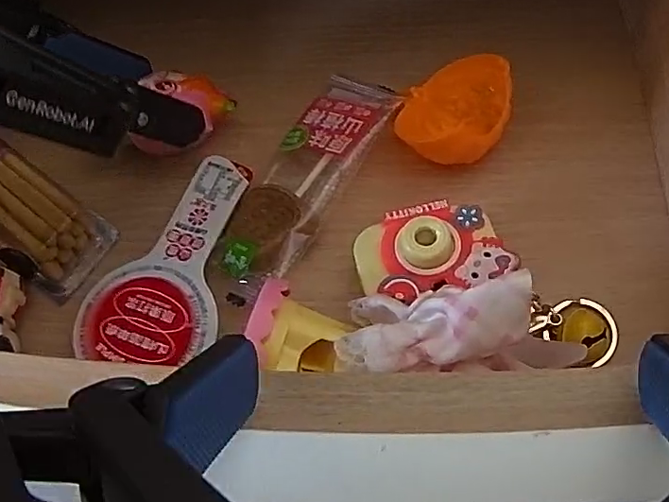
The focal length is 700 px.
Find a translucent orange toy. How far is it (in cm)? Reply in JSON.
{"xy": [449, 118], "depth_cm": 29.2}
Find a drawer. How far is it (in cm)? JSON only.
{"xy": [654, 182], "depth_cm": 29.0}
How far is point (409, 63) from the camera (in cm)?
32.9
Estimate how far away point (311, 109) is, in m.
0.311
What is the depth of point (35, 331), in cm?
24.7
